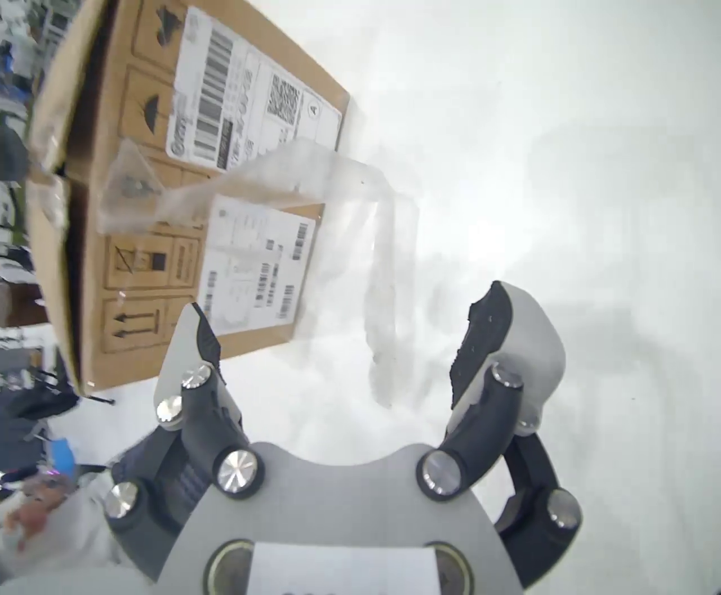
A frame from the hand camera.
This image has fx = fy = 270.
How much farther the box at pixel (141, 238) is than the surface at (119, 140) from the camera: 0.021 m.
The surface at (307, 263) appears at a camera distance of 0.260 m.
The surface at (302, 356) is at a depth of 0.269 m.
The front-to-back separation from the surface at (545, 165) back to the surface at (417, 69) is 0.042 m.
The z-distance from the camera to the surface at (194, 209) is 0.168 m.
